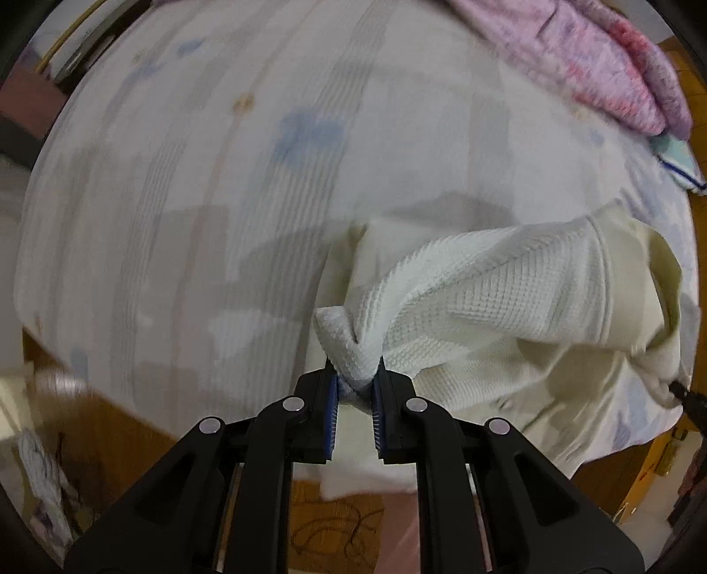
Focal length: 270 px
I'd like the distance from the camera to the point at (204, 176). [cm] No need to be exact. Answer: Around 28 centimeters
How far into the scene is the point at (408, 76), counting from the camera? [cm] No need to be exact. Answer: Around 32 centimeters
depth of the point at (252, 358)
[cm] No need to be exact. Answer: Around 28 centimeters
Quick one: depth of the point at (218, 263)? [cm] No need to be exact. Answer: Around 29 centimeters
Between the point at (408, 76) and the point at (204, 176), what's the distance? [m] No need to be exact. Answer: Around 0.33 meters
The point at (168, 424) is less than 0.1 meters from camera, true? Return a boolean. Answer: False
